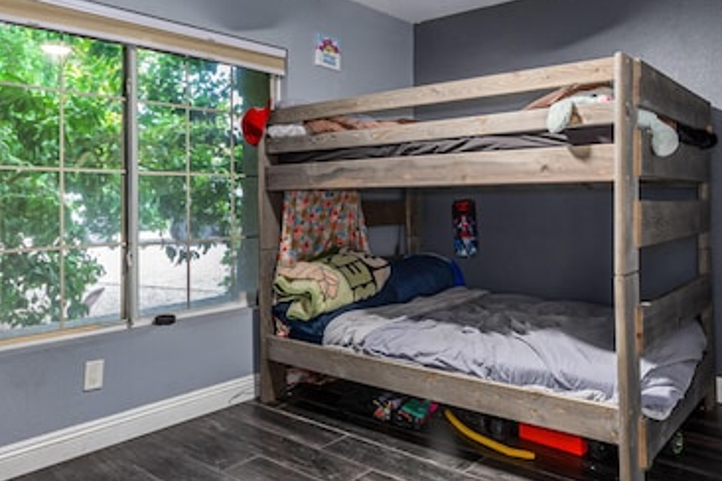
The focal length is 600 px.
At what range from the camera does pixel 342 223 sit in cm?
364

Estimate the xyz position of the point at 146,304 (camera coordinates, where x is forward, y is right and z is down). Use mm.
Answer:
(3013, -1026, 296)

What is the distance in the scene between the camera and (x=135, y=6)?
2.74 m

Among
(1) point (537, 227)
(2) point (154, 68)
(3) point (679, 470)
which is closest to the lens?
(3) point (679, 470)

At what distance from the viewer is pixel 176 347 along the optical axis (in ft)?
9.97

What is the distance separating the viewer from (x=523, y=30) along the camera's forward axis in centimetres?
369

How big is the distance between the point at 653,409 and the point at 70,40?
2.81 metres

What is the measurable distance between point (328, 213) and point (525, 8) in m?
1.83

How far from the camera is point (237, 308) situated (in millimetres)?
3316

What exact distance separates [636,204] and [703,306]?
1182mm

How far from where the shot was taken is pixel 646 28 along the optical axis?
3152 mm

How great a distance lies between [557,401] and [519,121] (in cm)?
104

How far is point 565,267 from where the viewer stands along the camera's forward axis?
3.57 m

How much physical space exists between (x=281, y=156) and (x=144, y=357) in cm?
117

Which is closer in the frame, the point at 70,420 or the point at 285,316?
the point at 70,420

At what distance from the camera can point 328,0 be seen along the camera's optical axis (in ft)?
11.9

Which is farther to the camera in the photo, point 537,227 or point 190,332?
point 537,227

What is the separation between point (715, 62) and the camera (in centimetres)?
293

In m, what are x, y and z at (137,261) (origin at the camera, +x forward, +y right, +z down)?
(2.93, -1.05, 0.08)

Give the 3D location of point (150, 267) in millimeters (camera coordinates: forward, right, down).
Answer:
(3012, -1013, 116)

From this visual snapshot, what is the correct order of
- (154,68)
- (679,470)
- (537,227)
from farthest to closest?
(537,227)
(154,68)
(679,470)

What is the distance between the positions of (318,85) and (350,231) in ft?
3.00

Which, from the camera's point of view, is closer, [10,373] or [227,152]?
[10,373]
